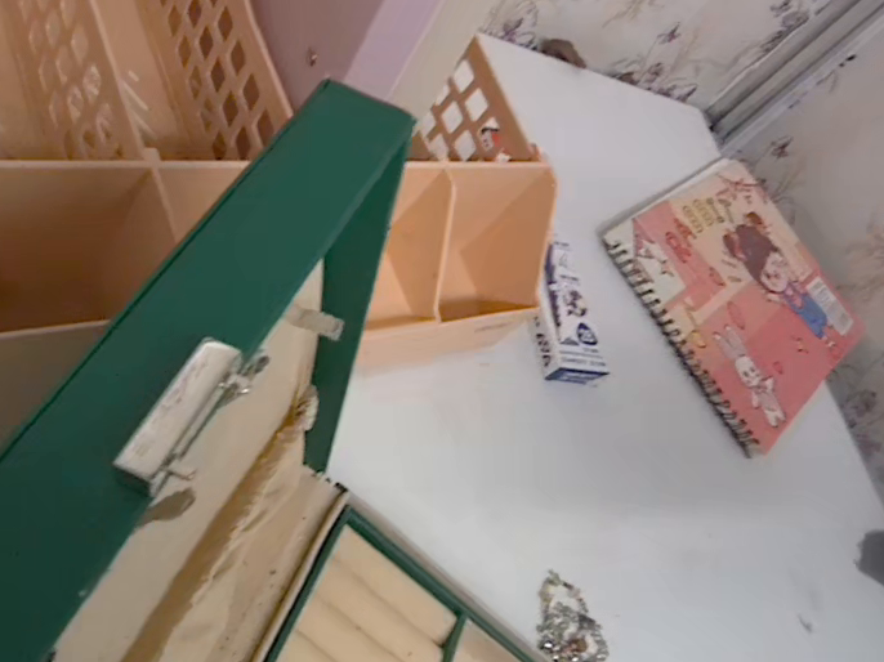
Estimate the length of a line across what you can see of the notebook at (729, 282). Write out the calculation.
Physical size ≈ 19.4 cm
Endpoints: (667, 193), (809, 397)
Size in pixels = √((809 - 667)² + (397 - 193)²) = 249 px
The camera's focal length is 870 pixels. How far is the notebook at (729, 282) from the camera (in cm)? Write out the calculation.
Depth = focal length · physical size / size in pixels = 870 · 19.4 / 249 = 67.8 cm
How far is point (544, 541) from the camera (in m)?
0.484
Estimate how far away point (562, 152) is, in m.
0.691
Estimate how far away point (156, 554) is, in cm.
24.3
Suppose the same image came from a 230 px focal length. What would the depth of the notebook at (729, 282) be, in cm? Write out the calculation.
Depth = focal length · physical size / size in pixels = 230 · 19.4 / 249 = 17.9 cm
